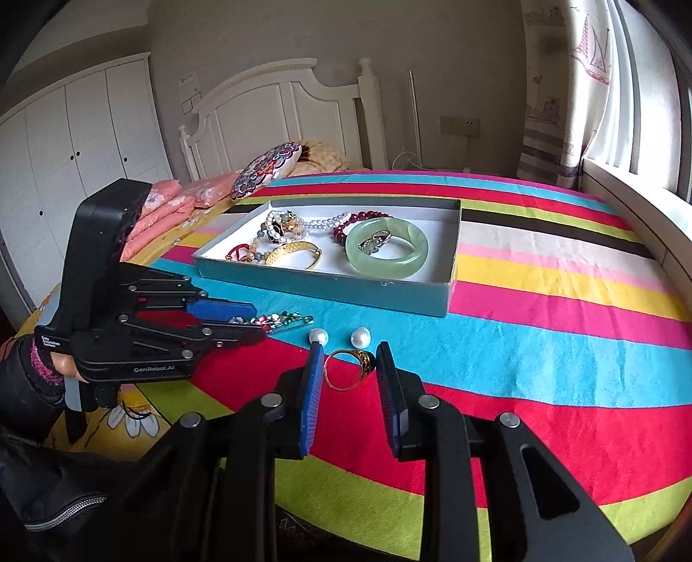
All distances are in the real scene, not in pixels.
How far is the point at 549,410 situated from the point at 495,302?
0.337ft

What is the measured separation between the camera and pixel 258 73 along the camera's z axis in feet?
3.456

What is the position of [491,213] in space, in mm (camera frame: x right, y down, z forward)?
(203, -103, 328)

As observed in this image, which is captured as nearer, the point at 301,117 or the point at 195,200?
the point at 301,117

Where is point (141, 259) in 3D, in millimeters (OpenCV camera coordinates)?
(-880, -113, 888)

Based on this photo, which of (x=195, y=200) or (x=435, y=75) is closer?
(x=435, y=75)

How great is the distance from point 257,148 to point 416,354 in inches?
63.07

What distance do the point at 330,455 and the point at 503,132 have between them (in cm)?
123.9

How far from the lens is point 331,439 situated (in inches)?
5.31

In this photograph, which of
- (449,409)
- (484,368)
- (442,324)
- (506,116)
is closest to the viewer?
(449,409)

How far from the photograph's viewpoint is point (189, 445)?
5.5 cm

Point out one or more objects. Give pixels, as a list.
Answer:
- gold ring (348, 368)

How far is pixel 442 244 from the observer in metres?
0.273

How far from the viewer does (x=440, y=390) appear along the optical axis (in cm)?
14.7

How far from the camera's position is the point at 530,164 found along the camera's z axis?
25.65 inches

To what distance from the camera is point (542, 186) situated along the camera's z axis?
408 millimetres

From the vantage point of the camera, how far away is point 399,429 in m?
0.072

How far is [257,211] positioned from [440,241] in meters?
0.273
